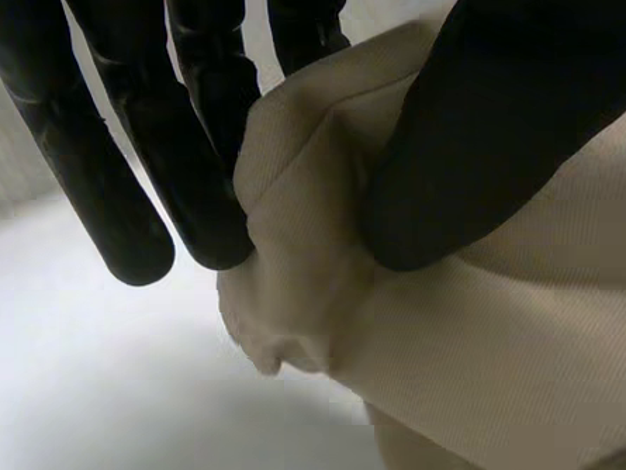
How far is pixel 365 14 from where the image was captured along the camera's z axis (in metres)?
0.85

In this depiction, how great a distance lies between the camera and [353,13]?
0.83 metres

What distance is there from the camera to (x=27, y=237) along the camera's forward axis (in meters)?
0.50

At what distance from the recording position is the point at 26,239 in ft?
1.63

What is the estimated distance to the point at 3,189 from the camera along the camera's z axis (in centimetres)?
53.0

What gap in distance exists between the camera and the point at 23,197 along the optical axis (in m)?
0.54

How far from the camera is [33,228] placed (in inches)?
20.28
